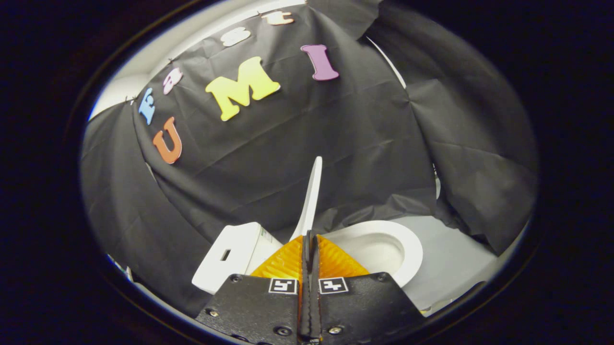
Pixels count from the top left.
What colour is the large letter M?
Yellow
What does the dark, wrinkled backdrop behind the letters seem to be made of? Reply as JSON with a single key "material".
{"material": "fabric"}
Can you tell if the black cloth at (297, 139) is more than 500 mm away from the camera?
yep
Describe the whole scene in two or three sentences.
A fisheye view looks past a gripper with orange ribbed fingers and black mounts bearing square printed markers. In front of it are white objects, including one that looks like a small toilet with its lid raised. Behind them hangs a dark, wrinkled backdrop with colourful letters attached to it.
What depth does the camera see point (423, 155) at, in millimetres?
around 789 mm
